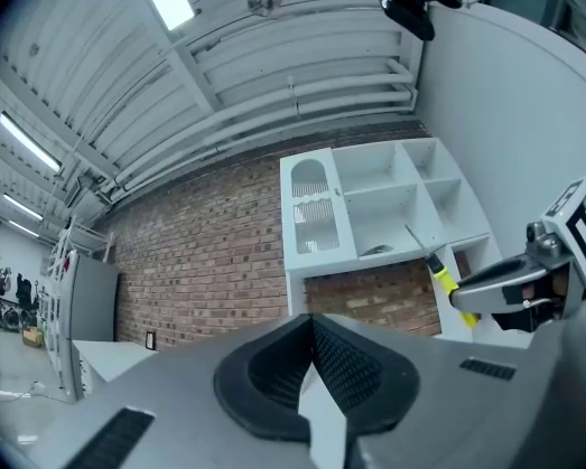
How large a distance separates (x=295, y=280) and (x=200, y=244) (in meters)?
0.934

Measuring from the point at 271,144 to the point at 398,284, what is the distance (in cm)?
159.9

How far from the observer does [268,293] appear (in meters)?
1.014

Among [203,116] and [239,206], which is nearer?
[239,206]

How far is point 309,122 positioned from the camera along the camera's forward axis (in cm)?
134.1

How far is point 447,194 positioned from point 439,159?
236mm

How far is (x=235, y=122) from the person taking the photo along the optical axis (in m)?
1.439

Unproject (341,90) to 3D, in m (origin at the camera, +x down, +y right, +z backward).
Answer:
(-1.296, 0.395, -1.194)

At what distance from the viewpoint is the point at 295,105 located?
1.203 m

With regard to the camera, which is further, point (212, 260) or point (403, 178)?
point (212, 260)

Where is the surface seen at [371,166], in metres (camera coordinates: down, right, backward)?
(-0.461, 0.514, -1.006)

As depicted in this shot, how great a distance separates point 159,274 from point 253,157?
1.387 metres

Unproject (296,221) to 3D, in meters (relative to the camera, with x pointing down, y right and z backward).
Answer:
(-0.063, 0.015, -0.779)

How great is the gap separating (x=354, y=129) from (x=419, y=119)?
29.12 inches

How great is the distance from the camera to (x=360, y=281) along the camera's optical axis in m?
0.887

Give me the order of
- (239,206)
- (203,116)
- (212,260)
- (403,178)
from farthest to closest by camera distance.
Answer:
(203,116)
(239,206)
(212,260)
(403,178)

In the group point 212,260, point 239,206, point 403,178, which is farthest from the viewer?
point 239,206

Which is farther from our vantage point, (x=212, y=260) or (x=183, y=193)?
(x=183, y=193)

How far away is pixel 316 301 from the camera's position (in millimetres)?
912

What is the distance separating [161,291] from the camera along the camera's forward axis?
4.081 ft

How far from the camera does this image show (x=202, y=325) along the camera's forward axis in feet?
3.418

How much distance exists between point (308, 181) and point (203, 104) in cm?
132.6

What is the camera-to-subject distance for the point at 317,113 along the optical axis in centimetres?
131.3
